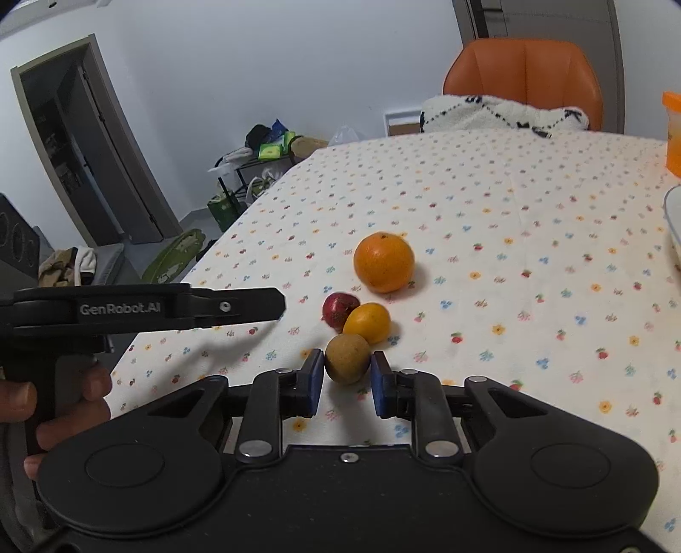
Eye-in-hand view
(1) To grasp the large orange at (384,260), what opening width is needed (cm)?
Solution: 3.9
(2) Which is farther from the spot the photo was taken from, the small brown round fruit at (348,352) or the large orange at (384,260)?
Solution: large orange
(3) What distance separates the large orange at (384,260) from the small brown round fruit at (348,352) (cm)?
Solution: 7.9
